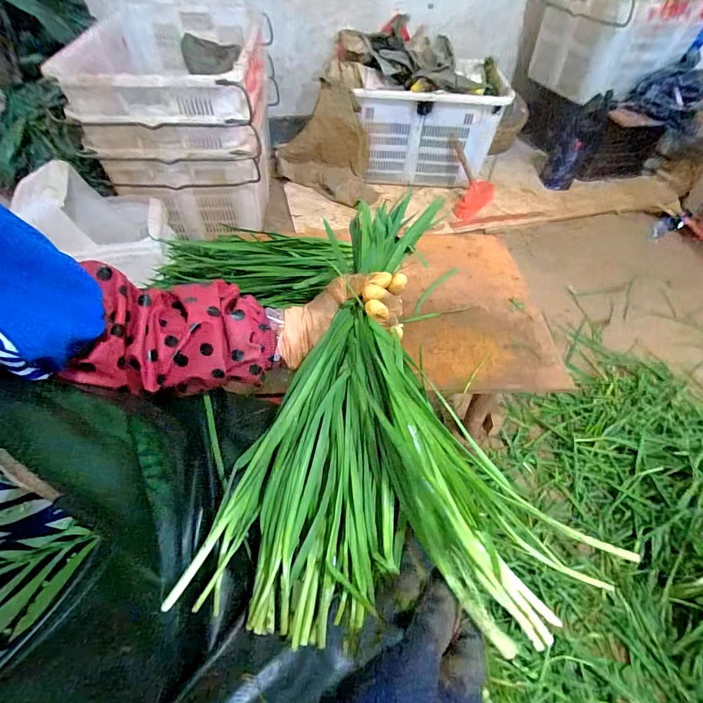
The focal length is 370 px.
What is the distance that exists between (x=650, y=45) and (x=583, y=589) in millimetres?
1745

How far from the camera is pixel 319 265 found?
586 millimetres

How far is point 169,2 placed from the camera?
124.1 cm

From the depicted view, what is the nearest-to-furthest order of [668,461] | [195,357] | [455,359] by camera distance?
[195,357] → [455,359] → [668,461]

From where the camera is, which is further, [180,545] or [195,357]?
[195,357]

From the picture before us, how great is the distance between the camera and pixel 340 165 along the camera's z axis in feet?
5.001

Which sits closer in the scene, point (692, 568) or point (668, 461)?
point (692, 568)

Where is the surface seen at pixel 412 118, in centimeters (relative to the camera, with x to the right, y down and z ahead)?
(22.1, -84.4, 134.8)

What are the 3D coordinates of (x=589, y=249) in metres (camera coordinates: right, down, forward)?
(0.845, -0.362, 1.325)

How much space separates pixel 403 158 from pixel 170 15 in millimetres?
927

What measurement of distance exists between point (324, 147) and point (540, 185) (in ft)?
3.020

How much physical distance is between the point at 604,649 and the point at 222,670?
0.672 meters

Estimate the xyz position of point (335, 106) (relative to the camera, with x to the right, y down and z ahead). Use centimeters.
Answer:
(-5.6, -87.9, 133.7)

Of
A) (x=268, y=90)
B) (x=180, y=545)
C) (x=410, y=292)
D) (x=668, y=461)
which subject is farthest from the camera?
(x=268, y=90)

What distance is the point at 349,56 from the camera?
4.680 ft

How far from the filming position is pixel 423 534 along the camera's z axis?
0.893ft

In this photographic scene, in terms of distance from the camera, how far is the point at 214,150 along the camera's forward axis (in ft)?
3.315

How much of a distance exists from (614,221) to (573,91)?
0.578 meters

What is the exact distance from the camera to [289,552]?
28.0cm

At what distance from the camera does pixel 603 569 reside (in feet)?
2.279

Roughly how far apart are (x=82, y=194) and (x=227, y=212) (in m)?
0.389

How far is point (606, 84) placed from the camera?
1428mm
